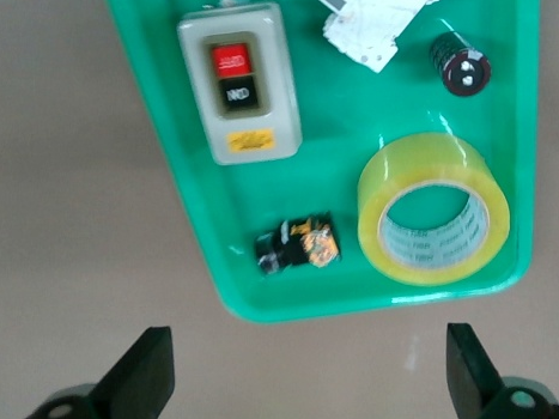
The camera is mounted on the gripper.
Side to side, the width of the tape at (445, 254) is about 10.7 cm.
